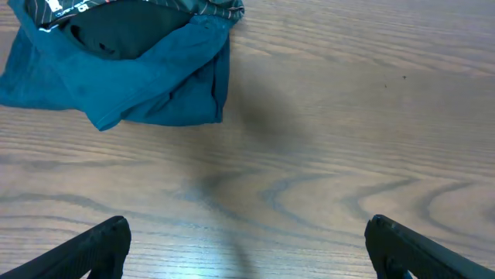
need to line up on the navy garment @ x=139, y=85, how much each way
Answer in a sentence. Centering the claw on the navy garment means moving it 0.118 m to the left and 0.006 m up.
